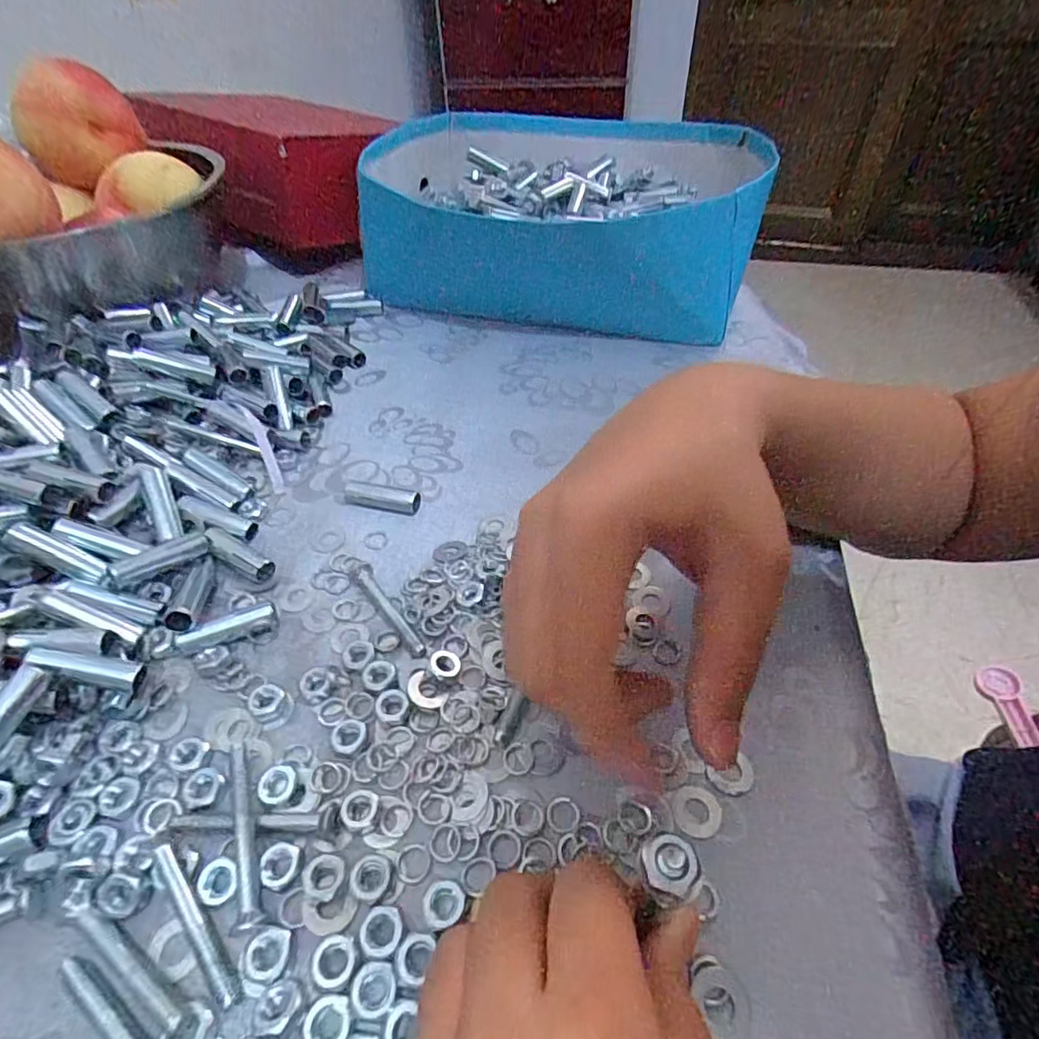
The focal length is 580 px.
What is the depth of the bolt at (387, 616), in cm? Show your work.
Opposite edges: (356, 568), (421, 657)
Actual span ≈ 4.8 cm
Span in the image = √((421 − 356)² + (657 − 568)²) = 110 px
Depth = focal length × actual span ÷ span in the image = 580 × 4.8 ÷ 110 = 25.3 cm
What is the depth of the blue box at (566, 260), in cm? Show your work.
Opposite edges: (357, 195), (760, 227)
Actual span ≈ 34.4 cm
Span in the image = √((760 − 357)² + (227 − 195)²) = 404 px
Depth = focal length × actual span ÷ span in the image = 580 × 34.4 ÷ 404 = 49.4 cm
